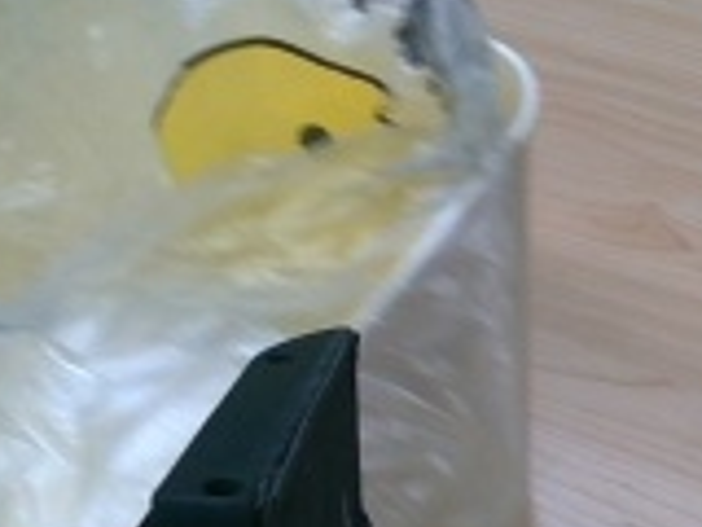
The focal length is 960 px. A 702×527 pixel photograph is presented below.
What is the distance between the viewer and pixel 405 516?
19.6cm

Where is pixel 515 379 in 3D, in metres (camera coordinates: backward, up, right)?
(-0.219, -0.027, 0.039)

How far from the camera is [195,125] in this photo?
0.227 meters

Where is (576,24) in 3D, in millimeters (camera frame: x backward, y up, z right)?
(-455, 114, 109)

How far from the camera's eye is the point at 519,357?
0.218 meters

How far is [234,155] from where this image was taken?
22.5 centimetres

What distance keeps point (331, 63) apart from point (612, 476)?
150 millimetres

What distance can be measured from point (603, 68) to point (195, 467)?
388 mm

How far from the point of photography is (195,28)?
23.5 cm

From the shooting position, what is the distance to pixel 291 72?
0.214 meters

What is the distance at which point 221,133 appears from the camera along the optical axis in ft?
0.741

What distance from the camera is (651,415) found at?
290 mm

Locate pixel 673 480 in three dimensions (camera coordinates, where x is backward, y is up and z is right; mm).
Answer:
(-272, -65, 97)

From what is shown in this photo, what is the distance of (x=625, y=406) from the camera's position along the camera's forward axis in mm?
294

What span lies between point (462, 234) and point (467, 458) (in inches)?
2.62

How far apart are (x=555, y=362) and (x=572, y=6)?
226 millimetres
